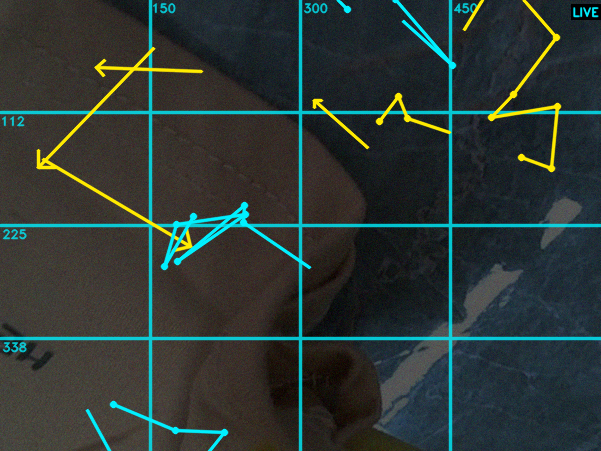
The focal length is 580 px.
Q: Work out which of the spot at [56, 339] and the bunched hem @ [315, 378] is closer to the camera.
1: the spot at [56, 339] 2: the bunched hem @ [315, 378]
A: 2
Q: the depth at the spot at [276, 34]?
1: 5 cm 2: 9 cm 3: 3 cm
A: 2
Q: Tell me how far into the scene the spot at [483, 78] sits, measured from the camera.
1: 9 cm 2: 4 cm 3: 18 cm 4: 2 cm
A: 1
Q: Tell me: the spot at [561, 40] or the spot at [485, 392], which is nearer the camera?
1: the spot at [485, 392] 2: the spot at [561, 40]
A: 2
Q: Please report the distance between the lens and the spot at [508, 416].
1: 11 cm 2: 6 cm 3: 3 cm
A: 1
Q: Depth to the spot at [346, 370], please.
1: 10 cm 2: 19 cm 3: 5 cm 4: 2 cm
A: 1
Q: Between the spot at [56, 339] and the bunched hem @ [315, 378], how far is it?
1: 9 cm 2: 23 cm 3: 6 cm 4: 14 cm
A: 3
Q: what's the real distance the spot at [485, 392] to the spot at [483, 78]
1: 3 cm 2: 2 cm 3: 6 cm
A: 3
